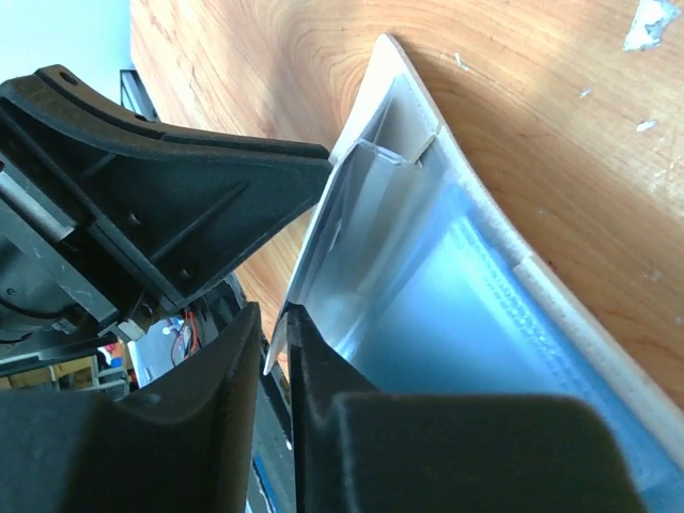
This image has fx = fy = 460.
<question>Judging by depth only, is the surface at (164, 150) nearer to the viewer than the surface at (73, 323)?</question>
<answer>yes</answer>
<question>Judging by depth only, is the surface at (6, 336) nearer to the viewer than the surface at (212, 41)?</question>
<answer>yes</answer>
<question>Judging by depth only, is the surface at (611, 164) nearer to the viewer than the surface at (402, 373)?</question>
<answer>yes</answer>
<question>How far from the surface at (402, 373) is the surface at (212, 41)? Answer in a sentence.</question>
<answer>It's about 24.1 centimetres.</answer>
<question>distance the surface at (611, 164) and the surface at (73, 323)
Tell me briefly.</question>
<answer>Best guess: 20.7 centimetres.</answer>
<question>What's the distance to the surface at (21, 115) from the camera position? Tell me briefly.</question>
<answer>Maybe 14.5 centimetres.</answer>
<question>How long would a straight line from the surface at (21, 115) to the surface at (6, 336) be? Tell me briefly.</question>
<answer>~9.8 centimetres</answer>
